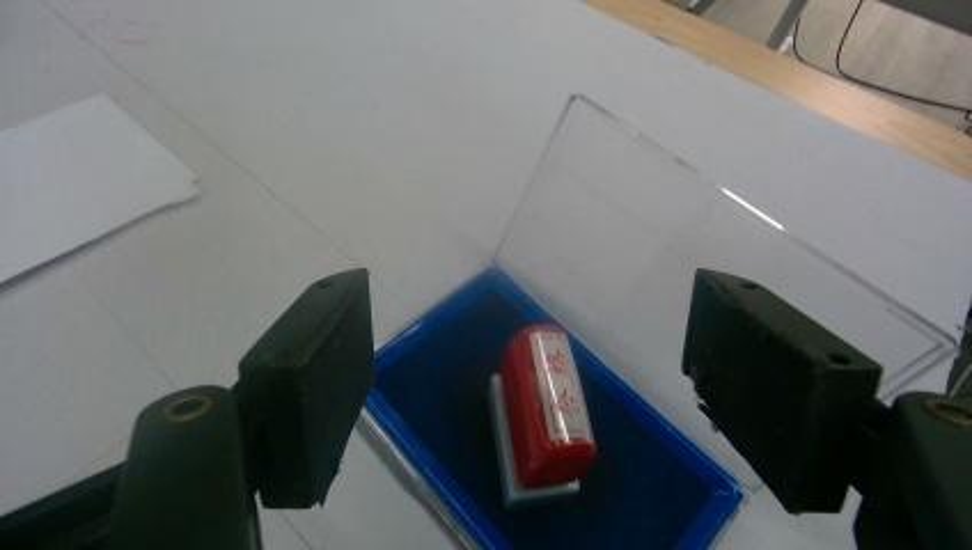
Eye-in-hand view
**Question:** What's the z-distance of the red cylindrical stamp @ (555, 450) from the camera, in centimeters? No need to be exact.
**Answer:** 16 cm

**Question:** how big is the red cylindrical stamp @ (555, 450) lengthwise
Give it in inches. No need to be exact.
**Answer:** 2 in

